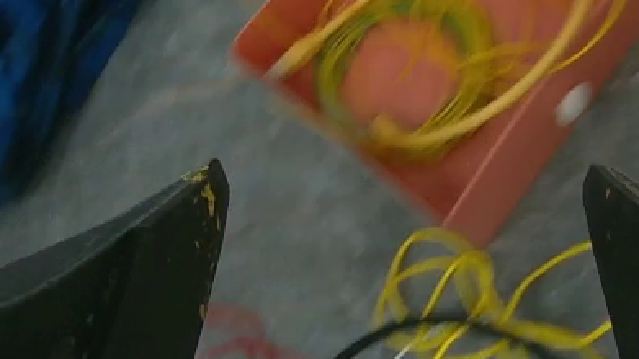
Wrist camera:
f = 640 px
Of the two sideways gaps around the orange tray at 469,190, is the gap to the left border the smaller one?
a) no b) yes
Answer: a) no
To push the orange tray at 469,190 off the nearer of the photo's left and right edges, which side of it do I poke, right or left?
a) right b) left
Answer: b) left
